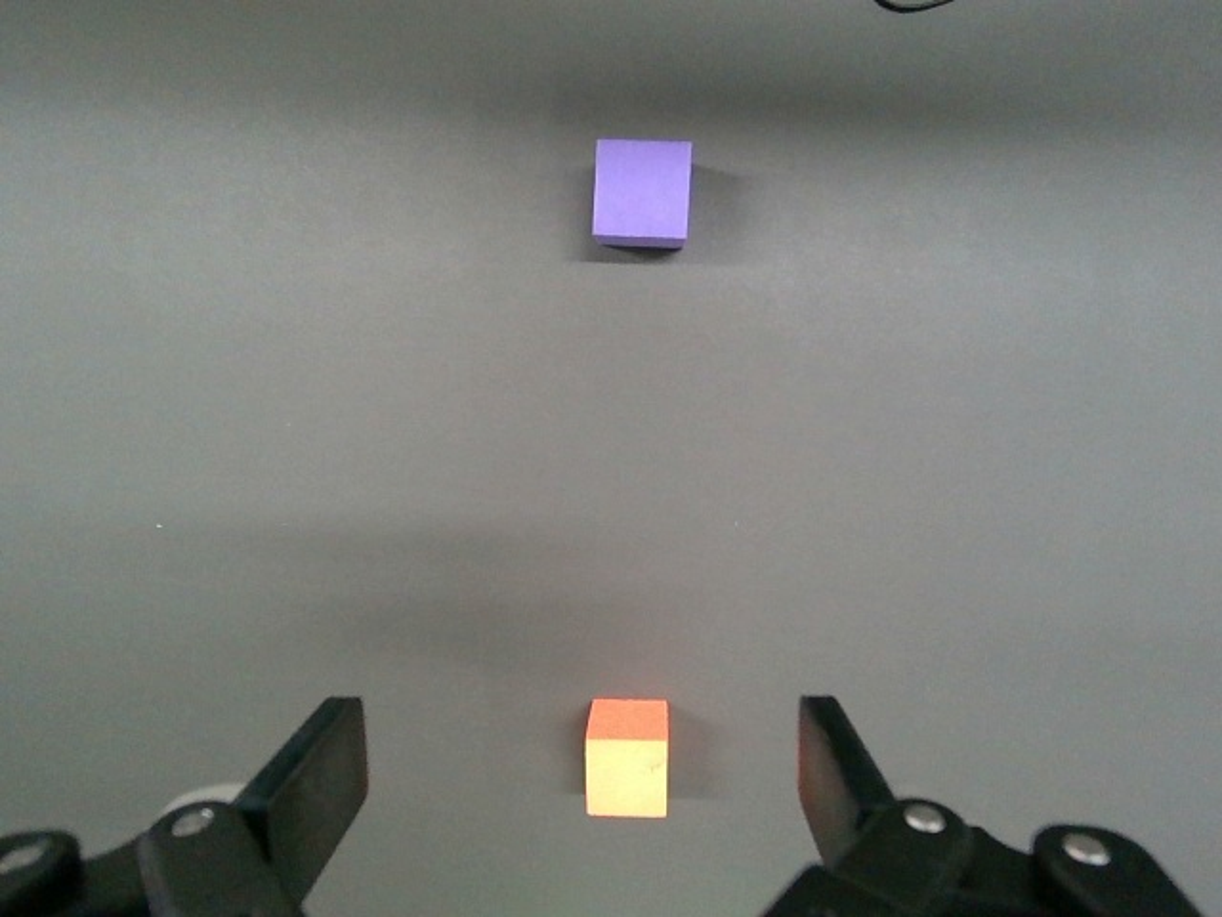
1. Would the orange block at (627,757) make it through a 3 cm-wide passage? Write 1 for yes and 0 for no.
0
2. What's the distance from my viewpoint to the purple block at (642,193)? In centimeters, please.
~47.2 cm
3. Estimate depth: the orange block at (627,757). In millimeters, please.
~546 mm
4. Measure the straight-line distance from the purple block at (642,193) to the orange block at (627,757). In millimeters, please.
~397 mm
